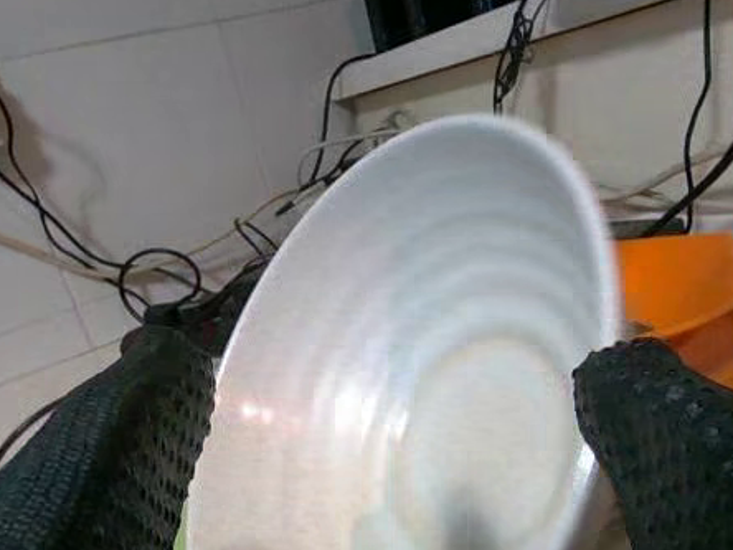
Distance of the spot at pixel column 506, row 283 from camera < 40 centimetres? Yes
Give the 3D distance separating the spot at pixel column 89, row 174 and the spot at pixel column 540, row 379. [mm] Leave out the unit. 680
